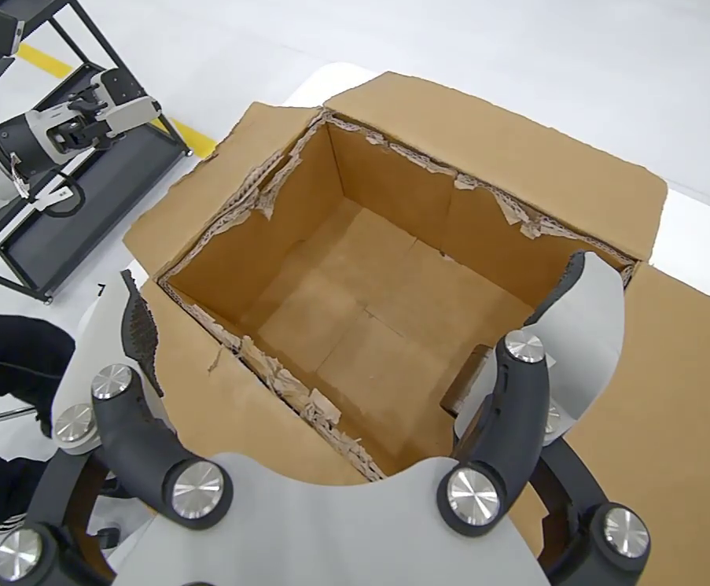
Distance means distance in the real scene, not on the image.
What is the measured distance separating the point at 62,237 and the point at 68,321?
302 mm

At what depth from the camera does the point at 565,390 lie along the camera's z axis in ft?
0.281

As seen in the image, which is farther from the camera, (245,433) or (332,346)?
(332,346)

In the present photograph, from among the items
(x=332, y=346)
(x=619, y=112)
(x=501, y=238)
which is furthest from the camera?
(x=619, y=112)

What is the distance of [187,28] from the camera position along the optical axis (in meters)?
1.744

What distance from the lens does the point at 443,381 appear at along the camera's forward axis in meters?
0.408

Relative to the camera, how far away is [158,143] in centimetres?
141.5

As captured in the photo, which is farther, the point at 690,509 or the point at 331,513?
the point at 690,509

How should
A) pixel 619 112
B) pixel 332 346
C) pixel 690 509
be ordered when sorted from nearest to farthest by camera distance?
pixel 690 509
pixel 332 346
pixel 619 112

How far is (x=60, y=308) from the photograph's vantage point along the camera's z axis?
4.308ft

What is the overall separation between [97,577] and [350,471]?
0.618 feet

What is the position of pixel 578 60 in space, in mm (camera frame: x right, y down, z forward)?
(858, -881, 1313)

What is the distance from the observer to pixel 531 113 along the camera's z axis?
49.97 inches

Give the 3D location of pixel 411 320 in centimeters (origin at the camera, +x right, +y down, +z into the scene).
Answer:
(5.8, 3.1, 43.3)

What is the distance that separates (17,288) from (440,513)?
1.606 meters

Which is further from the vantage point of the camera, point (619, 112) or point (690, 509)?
point (619, 112)

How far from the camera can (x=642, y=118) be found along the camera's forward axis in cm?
120.2

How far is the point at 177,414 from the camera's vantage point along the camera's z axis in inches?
11.09

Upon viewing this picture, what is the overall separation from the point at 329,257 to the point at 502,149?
24.1 cm

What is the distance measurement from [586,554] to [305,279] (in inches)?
16.46

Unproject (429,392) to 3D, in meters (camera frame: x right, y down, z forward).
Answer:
(0.072, 0.102, 0.406)

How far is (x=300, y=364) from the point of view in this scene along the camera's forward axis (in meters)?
0.436

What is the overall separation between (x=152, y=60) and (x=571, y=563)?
2.270 metres
